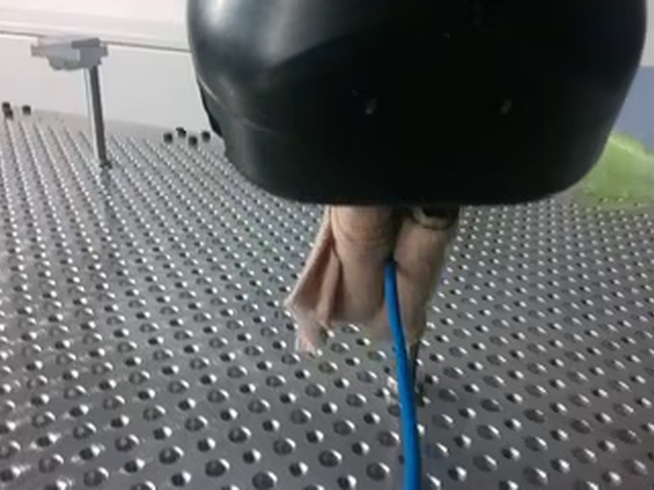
What's the distance from my viewpoint to the point at 45,192? I need it in cm.

Approximately 51.7 cm.

the depth at the point at 107,76? I need it in cm.

Approximately 122.3 cm.

How much more depth does the point at 528,211 have than the point at 534,444? I need it in cm.

Approximately 27.6 cm.

From the camera, how far is the point at 97,215? I need it in cm.

Approximately 47.9 cm.

Is the point at 360,362 out past 43 cm from the camera?

No.

Could you work out the distance between the point at 45,192 and the point at 360,362? I need it in cm.

Approximately 33.4 cm.

What's the depth to the point at 297,442? I need it in cm.

Approximately 25.9 cm.

